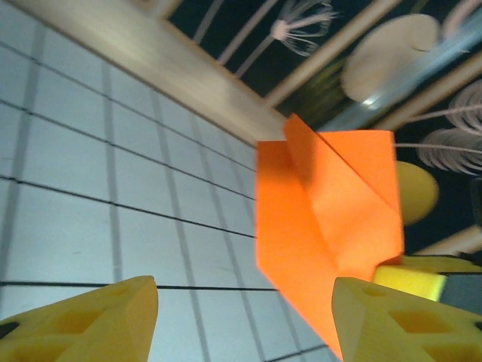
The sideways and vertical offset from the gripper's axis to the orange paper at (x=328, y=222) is 0.057 m right and 0.040 m down.
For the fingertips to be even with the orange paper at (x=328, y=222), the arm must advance 0.098 m.
